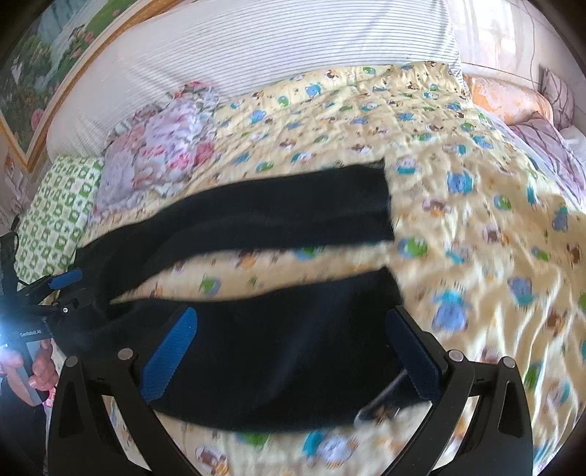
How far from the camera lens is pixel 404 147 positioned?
23.8cm

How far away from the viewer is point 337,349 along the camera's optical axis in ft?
0.443

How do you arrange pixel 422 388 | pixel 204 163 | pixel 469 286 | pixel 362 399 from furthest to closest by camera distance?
pixel 204 163
pixel 469 286
pixel 362 399
pixel 422 388

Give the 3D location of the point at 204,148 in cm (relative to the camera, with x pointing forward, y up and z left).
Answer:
(40.7, 19.0, 17.6)

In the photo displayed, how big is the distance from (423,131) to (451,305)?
9.57 inches

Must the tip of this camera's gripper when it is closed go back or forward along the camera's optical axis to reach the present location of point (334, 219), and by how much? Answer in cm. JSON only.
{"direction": "forward", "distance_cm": 6.5}

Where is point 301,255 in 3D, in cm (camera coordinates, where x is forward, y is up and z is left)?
(20.4, -1.3, -0.9)

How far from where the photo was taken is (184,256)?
250 millimetres

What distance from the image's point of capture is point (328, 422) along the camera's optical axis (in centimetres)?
10.5

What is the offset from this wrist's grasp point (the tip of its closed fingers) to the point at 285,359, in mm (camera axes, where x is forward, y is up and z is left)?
(9, -43, 5)

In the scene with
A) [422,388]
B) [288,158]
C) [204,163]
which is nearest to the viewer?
[422,388]

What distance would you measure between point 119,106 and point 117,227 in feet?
1.247

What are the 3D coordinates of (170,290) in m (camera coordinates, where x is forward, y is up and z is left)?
(0.228, -0.057, 0.139)

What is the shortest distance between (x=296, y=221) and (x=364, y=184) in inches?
3.11

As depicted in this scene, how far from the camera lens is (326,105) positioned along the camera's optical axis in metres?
0.370

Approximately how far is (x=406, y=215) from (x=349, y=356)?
13.6 centimetres

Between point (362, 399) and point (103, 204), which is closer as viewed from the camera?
point (362, 399)

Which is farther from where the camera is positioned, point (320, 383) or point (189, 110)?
point (189, 110)

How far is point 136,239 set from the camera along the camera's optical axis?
0.287 metres

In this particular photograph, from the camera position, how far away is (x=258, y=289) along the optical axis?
194 mm

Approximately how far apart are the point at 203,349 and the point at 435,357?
0.166 metres

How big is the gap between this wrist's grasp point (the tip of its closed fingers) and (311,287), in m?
0.031

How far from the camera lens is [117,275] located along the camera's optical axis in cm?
26.9

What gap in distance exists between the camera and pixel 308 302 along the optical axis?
0.153 m

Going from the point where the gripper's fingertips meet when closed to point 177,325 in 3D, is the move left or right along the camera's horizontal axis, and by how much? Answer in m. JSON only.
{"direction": "left", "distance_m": 0.052}

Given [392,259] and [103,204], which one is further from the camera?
[103,204]

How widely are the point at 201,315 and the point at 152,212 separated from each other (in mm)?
295
